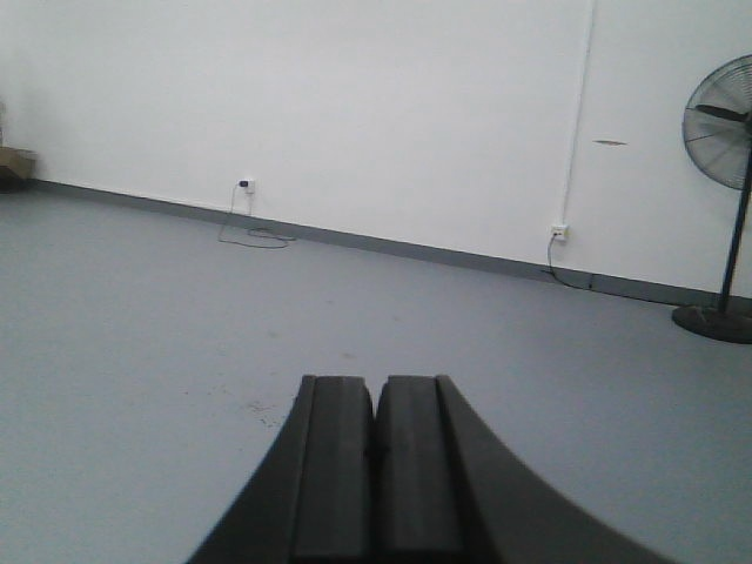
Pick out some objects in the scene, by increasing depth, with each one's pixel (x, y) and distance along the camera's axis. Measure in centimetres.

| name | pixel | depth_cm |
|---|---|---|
| black pedestal fan | [717, 128] | 270.6 |
| white wall socket | [559, 232] | 311.6 |
| white wall socket | [249, 185] | 390.2 |
| black cable | [255, 233] | 391.4 |

